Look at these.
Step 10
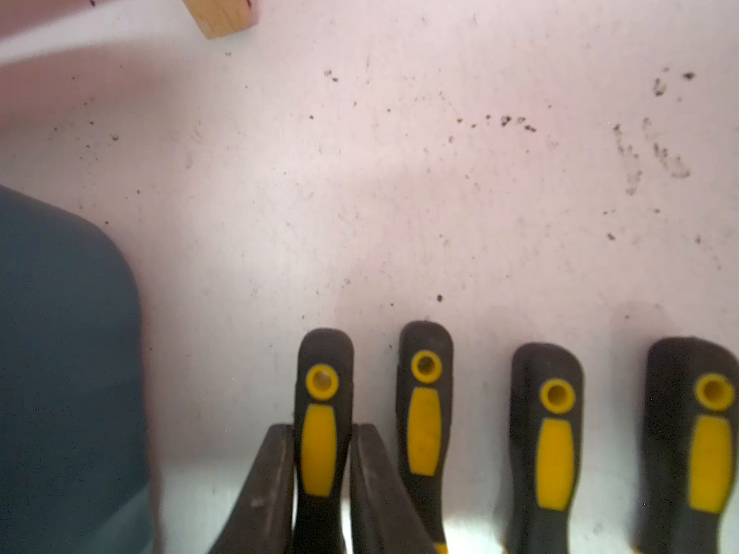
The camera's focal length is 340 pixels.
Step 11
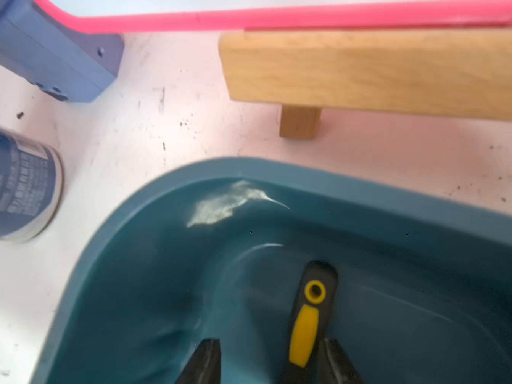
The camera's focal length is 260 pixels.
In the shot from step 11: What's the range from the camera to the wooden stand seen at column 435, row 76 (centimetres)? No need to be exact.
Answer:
About 7 centimeters from the camera.
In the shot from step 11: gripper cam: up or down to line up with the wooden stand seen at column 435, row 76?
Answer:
Up, toward the wooden stand seen at column 435, row 76.
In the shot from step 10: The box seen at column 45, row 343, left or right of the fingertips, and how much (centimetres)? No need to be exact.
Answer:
Best guess: 7 centimeters left.
